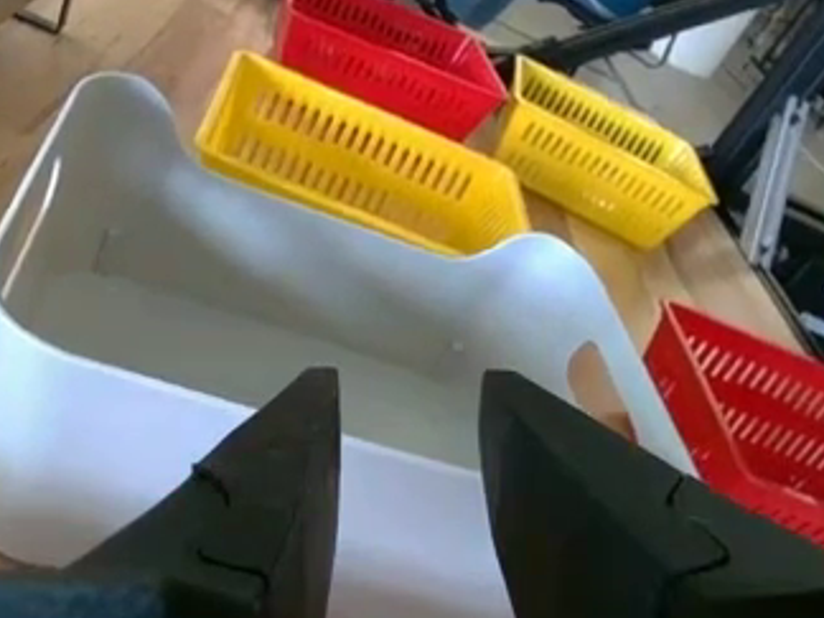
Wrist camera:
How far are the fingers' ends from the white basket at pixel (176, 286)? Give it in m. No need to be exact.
approx. 0.23 m
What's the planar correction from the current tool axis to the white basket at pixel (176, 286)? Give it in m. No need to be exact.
0.08 m left / 0.06 m down
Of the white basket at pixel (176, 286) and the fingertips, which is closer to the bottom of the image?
the fingertips
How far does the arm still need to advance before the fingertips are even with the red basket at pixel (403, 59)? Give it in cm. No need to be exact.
approx. 42 cm
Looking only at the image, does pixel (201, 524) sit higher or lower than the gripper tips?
lower
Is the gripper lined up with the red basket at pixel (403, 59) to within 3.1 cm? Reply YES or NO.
YES
